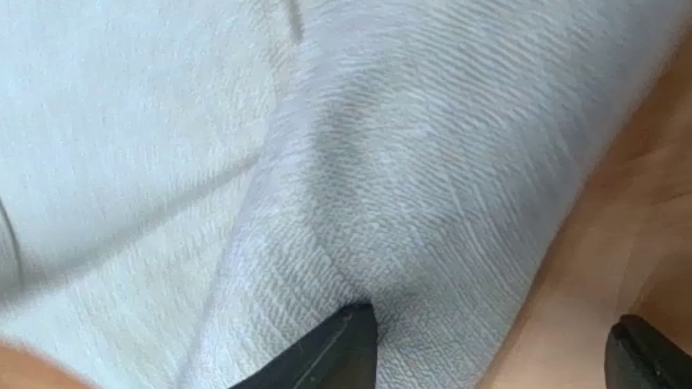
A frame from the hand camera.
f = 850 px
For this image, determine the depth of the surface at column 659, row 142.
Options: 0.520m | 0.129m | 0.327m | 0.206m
0.129m

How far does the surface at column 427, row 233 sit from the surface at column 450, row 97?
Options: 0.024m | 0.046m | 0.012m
0.024m

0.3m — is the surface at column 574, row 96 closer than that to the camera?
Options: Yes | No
Yes

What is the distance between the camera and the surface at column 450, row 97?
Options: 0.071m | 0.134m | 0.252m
0.134m

